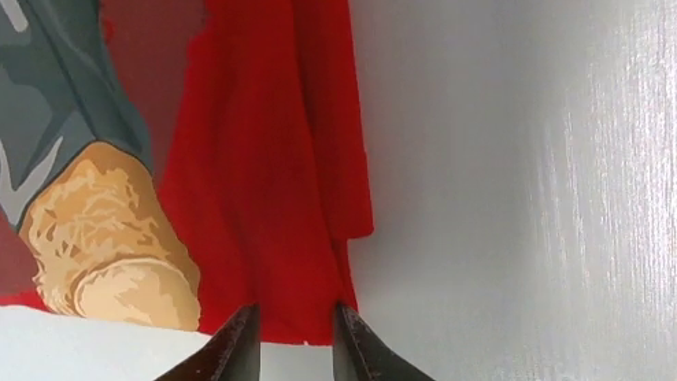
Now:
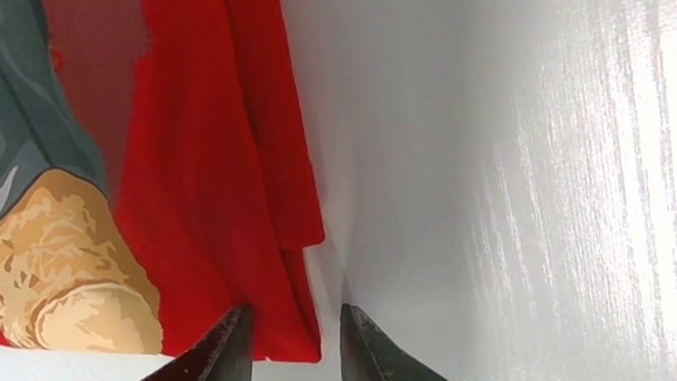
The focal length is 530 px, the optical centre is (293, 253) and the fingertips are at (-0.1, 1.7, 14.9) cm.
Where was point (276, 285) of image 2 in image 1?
[318, 272]
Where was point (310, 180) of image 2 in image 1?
[363, 174]
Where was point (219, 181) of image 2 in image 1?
[267, 164]
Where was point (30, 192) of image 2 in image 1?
[75, 163]
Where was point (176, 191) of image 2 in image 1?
[222, 171]
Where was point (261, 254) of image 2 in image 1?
[305, 240]
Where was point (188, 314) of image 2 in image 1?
[227, 294]
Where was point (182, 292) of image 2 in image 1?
[223, 272]
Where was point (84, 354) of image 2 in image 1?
[120, 325]
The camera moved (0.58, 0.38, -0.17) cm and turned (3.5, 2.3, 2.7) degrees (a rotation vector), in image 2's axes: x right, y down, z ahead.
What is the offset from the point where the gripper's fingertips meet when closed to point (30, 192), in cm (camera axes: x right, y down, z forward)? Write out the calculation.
Match in image 1: (75, 163)
Lens distortion: small
Corrected for the turn = (75, 163) rotated by (-3.5, -2.3, -2.7) degrees = (48, 206)
Parallax in x = 48 - 30 = 18 px
Pixels from centre = 48 - 293 = -245 px
Depth = (focal length × move right - pixels from centre × move ahead) / parallax = (530 × 0.58 - (-245) × (-0.17)) / 18 = (307.4 - 41.65) / 18 = 265.75 / 18 = 14.8 cm
Right of the camera = (x - centre x) × depth / focal length = (30 - 293) × 14.8 / 530 = -7.3 cm
Down from the camera = (y - centre y) × depth / focal length = (192 - 253) × 14.8 / 530 = -1.7 cm
Offset = (right, down, depth) - fingertips = (-7.3, -1.7, 14.8) - (-0.1, 1.7, 14.9) = (-7.2, -3.4, -0.1) cm
Between the fingers? no
